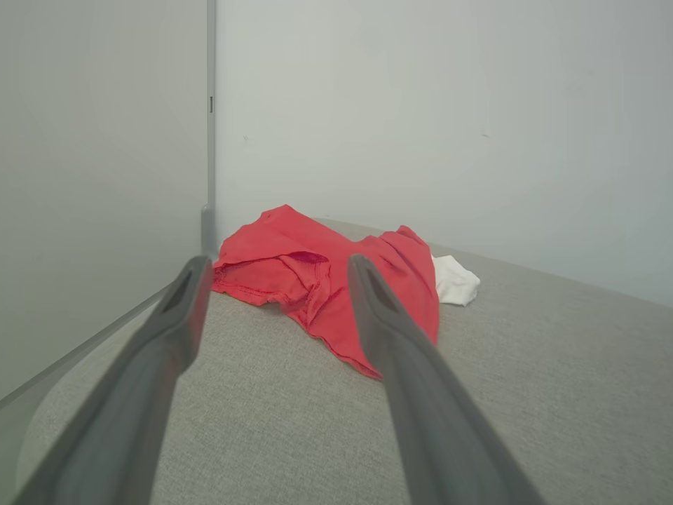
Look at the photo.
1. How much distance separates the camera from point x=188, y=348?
It's 78mm away.
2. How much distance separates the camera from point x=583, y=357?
It's 349mm away.
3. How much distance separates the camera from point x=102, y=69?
It's 509mm away.
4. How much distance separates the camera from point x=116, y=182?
It's 599mm away.
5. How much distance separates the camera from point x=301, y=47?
It's 697mm away.
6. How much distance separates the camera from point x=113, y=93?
It's 540mm away.
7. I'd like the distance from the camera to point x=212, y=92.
Estimated at 790mm.
